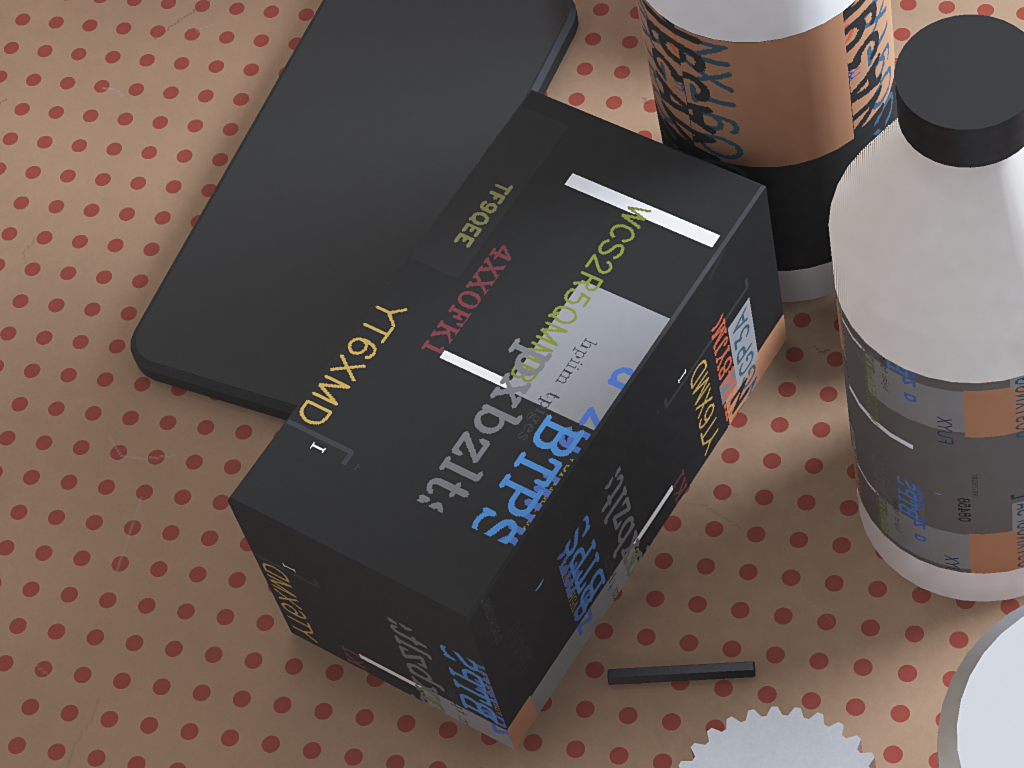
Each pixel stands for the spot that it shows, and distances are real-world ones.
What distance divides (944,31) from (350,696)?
24.3 cm

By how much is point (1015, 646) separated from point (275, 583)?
0.679 feet

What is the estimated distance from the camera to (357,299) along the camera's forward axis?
0.777 m

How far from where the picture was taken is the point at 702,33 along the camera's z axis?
2.211ft

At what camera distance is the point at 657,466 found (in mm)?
712

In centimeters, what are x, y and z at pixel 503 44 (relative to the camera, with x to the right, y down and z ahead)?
(-0.2, -9.8, 81.7)

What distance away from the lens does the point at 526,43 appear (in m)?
0.816

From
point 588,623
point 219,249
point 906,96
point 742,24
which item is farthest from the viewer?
point 219,249

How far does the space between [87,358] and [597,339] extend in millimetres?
177

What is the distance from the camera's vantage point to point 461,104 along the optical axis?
808 mm

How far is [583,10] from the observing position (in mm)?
830

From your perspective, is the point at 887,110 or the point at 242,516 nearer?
the point at 242,516

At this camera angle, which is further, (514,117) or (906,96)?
(514,117)

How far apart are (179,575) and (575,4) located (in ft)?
0.695

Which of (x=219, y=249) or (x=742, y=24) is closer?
(x=742, y=24)

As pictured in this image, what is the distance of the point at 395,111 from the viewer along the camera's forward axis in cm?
81.1

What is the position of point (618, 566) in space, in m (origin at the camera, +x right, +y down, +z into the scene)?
(0.027, 0.046, 0.717)

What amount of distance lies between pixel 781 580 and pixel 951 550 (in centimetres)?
5.1

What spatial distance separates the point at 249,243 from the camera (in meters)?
0.793

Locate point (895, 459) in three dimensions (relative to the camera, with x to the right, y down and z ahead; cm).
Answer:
(9.0, 1.8, 66.5)

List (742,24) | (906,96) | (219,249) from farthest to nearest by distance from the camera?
(219,249)
(742,24)
(906,96)

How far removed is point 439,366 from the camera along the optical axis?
685 millimetres
